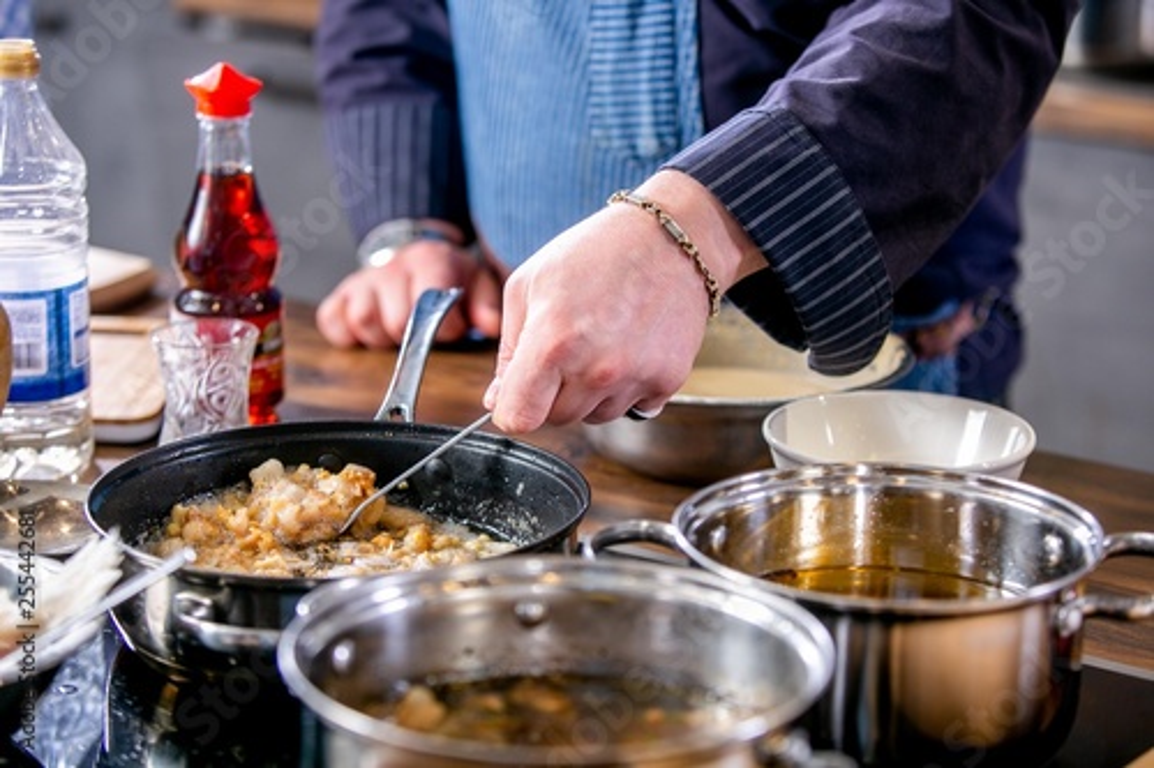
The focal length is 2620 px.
Before I pick it up, is the glass bottle with red liquid @ (234, 234) wider than 0.1 m? No
Quick question, how long is the glass bottle with red liquid @ (234, 234)? A rough figure will do. Best guess, 0.2 m.
